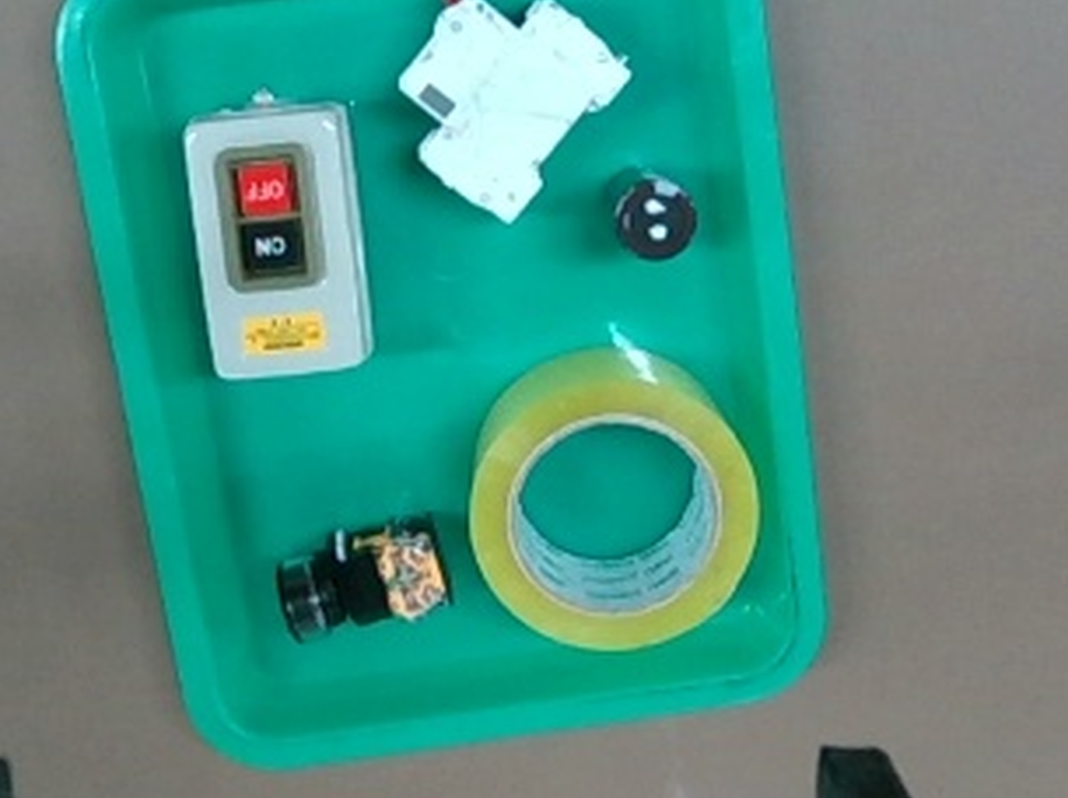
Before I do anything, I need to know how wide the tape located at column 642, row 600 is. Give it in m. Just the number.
0.110

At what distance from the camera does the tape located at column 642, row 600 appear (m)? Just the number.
0.534

